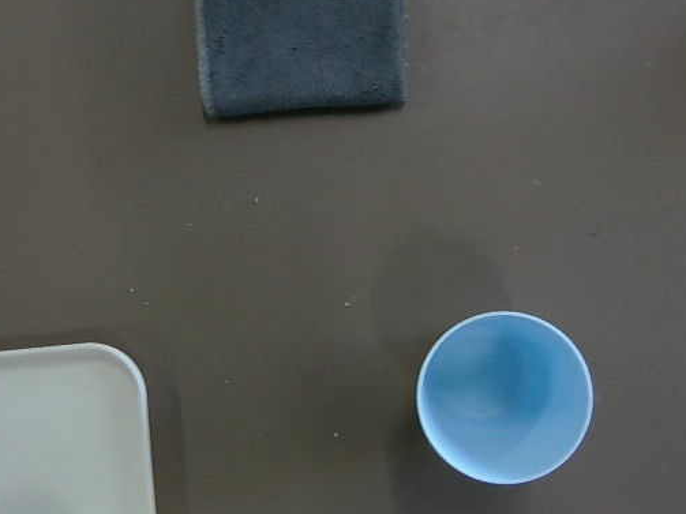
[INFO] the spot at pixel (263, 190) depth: 0.38 m
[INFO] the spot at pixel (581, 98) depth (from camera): 0.37 m
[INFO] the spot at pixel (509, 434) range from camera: 0.34 m
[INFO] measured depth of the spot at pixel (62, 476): 0.38 m
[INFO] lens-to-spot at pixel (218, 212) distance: 0.39 m
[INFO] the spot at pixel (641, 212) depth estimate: 0.37 m
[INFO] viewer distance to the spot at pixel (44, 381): 0.39 m
